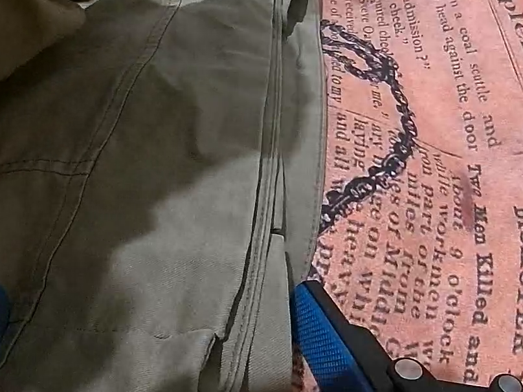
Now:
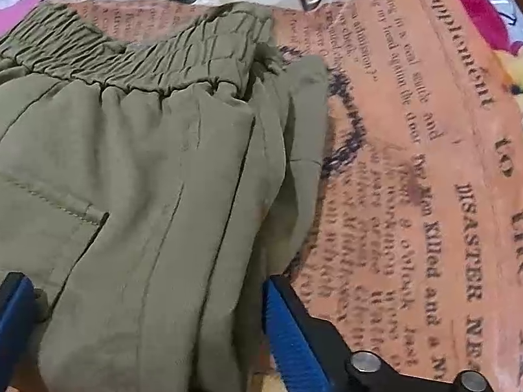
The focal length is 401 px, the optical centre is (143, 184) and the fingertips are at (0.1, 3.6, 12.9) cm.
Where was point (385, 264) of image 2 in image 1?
[427, 307]
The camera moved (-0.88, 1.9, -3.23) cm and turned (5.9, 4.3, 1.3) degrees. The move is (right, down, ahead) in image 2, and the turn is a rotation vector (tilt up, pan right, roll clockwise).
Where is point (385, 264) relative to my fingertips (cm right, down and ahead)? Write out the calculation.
Same point in image 1: (427, 307)
Lens distortion: too large to triangulate
Estimated depth ~ 14.7 cm
Right of the camera ~ 10.4 cm
Down from the camera ~ 3.5 cm
Offset = (right, down, depth) - fingertips = (10.4, 3.5, 14.7) - (0.1, 3.6, 12.9) = (10.3, -0.1, 1.8) cm
Between the fingers? no
